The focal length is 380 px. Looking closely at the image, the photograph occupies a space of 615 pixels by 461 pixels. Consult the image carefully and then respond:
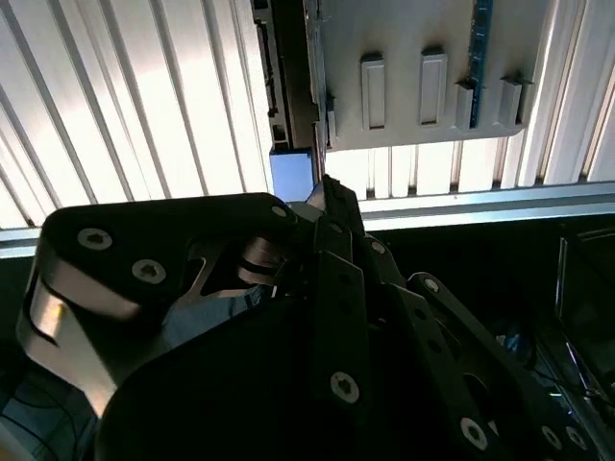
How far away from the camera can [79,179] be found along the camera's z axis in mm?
367

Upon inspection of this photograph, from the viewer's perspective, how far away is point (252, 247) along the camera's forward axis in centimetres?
10.7

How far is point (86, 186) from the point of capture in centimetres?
37.2

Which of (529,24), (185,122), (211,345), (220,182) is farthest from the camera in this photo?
(220,182)

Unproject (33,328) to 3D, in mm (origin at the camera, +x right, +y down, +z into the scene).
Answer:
(-60, 22, 82)

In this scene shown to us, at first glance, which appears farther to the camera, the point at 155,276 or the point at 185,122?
the point at 185,122

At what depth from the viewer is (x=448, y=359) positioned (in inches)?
3.20

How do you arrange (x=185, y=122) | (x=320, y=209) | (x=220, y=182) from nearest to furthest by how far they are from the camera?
1. (x=320, y=209)
2. (x=185, y=122)
3. (x=220, y=182)

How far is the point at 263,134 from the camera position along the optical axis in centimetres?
33.9

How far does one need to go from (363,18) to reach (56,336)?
0.28 meters

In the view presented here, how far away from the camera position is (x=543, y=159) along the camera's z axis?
1.127 feet

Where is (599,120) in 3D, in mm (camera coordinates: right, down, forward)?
(249, -92, 320)

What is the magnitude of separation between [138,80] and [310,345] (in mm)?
319

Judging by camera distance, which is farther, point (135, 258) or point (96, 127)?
point (96, 127)

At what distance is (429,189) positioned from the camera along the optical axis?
362 millimetres

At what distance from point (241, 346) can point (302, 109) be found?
12.9cm

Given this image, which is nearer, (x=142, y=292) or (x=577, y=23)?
(x=142, y=292)

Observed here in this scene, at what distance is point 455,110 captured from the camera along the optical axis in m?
0.31

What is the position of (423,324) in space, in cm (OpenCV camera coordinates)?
(2.7, 2.2, 8.9)

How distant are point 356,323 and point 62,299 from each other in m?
0.06

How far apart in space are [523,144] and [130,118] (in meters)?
0.35

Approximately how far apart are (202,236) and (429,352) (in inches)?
2.26

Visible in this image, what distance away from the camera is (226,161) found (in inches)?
13.96
